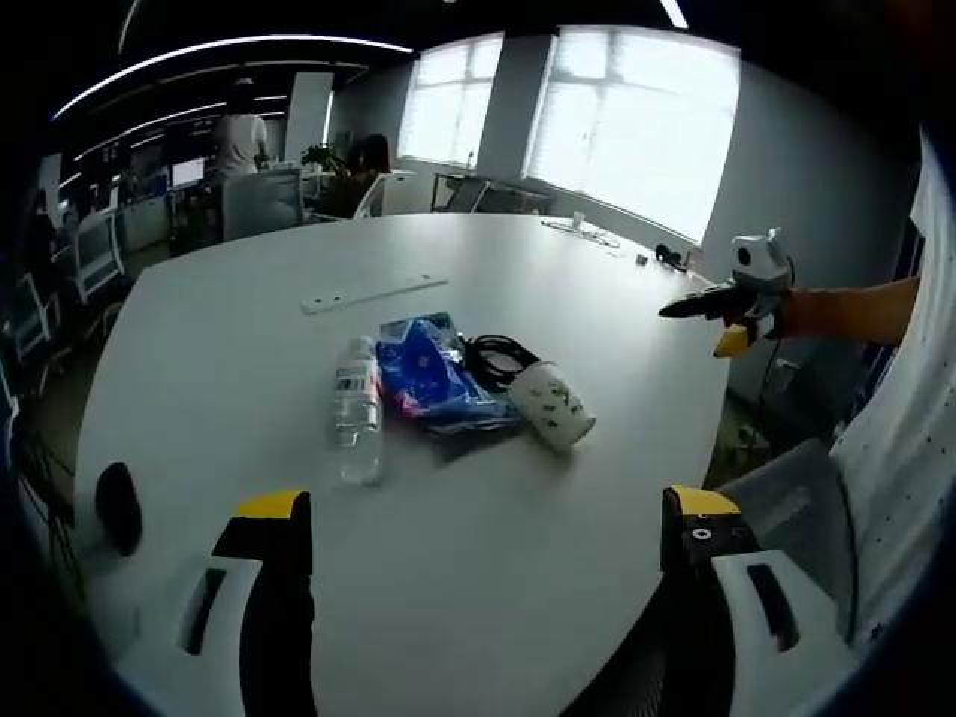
What width must the gripper clear to close on the white paper cup at (539, 392)? No need to be exact.
The width across the white paper cup at (539, 392) works out to 5 centimeters.
The blue plastic packet at (426, 380) and the white paper cup at (539, 392): distance? No need to be exact.
The Euclidean distance from the blue plastic packet at (426, 380) to the white paper cup at (539, 392) measures 12 centimeters.
i need the depth for the white paper cup at (539, 392)
No need to be exact.
Judging by eye, the white paper cup at (539, 392) is 32 centimeters from the camera.
how long the white paper cup at (539, 392) in real life
No need to be exact.
Judging from the image, the white paper cup at (539, 392) is about 9 centimeters long.
